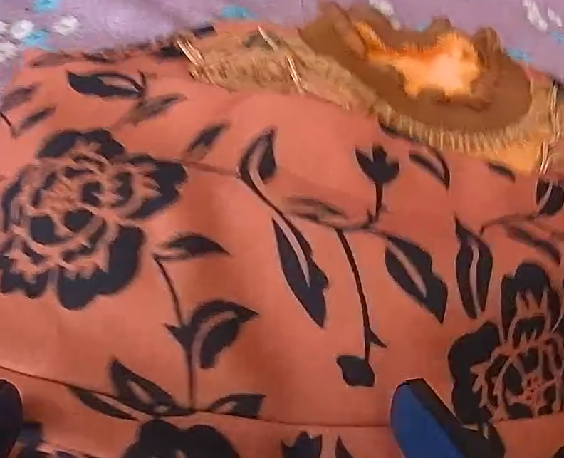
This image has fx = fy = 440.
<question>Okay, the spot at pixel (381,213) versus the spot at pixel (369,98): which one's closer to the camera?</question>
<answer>spot at pixel (381,213)</answer>
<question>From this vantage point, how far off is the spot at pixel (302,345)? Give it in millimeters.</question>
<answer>132</answer>
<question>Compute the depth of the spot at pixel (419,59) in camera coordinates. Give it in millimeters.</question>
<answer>234</answer>
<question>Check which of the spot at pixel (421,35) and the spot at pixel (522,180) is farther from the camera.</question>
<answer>spot at pixel (421,35)</answer>
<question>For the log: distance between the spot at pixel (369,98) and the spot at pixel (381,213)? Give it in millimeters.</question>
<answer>75</answer>
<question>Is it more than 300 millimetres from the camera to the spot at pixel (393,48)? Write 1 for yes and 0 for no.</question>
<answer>0</answer>
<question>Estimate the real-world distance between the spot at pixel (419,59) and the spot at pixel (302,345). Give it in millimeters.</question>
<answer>185</answer>
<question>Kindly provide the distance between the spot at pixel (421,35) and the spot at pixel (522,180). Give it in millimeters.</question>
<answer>120</answer>
